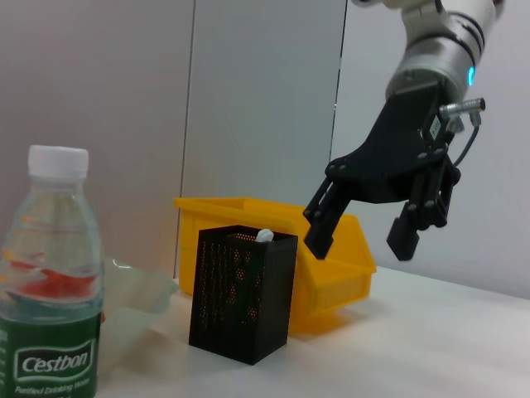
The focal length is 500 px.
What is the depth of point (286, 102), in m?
0.878
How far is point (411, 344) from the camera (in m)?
0.547
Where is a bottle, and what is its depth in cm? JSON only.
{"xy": [52, 252], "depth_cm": 28.5}
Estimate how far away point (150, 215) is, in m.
0.666
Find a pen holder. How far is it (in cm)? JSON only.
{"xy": [243, 275], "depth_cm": 45.0}
